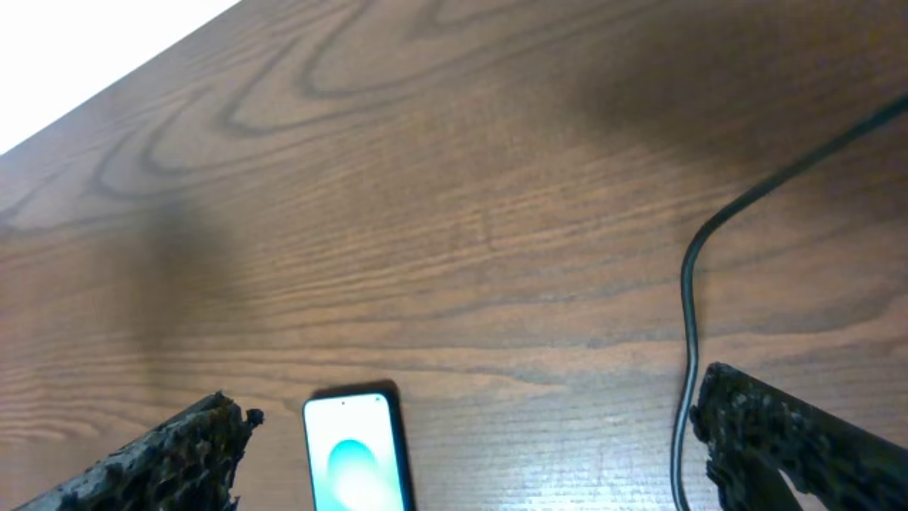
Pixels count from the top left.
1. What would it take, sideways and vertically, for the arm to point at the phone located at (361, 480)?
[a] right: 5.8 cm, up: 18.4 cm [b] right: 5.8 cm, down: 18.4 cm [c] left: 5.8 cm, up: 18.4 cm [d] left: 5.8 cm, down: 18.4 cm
[d]
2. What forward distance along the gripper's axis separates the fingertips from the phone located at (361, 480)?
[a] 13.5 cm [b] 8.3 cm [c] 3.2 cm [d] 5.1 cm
[a]
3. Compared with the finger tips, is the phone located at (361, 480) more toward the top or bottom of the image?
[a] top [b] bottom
[b]
